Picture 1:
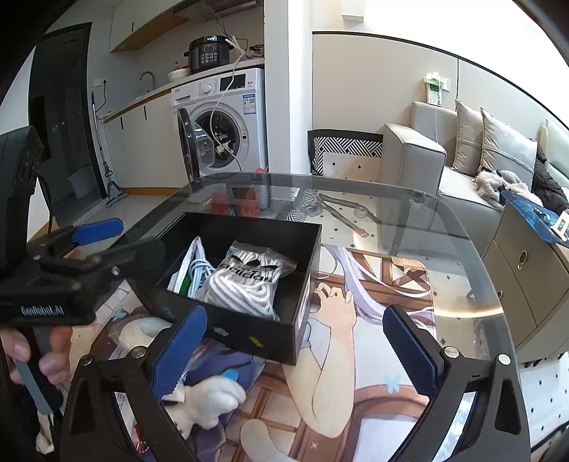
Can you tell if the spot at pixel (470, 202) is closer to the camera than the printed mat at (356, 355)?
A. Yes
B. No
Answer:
B
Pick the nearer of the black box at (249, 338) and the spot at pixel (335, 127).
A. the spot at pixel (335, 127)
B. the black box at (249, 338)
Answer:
B
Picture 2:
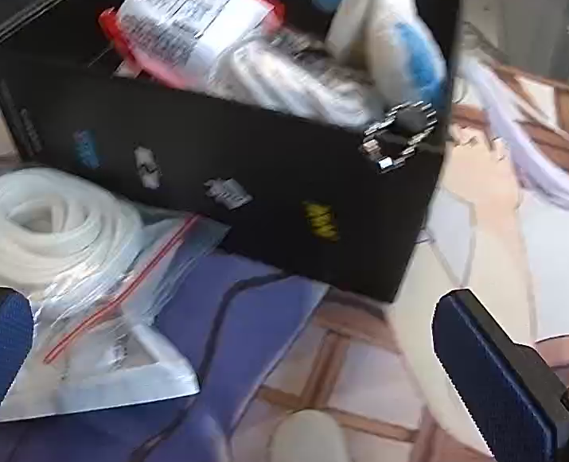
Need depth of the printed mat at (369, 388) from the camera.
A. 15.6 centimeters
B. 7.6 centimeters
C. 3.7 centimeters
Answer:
A
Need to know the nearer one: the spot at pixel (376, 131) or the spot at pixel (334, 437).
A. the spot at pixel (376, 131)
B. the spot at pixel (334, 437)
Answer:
A
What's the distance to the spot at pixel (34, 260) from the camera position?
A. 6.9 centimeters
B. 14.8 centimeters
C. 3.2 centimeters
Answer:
B
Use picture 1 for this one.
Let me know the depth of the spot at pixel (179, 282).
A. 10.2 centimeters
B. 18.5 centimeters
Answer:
B
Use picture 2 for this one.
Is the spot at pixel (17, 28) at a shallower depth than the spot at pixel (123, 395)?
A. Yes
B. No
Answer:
B
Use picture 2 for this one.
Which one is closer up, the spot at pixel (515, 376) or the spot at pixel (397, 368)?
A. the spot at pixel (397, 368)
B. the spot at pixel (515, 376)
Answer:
B
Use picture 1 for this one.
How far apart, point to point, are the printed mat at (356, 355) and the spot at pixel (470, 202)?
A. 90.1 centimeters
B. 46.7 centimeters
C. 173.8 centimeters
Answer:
A
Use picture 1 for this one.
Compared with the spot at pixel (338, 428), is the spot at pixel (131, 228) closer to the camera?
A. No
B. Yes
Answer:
A
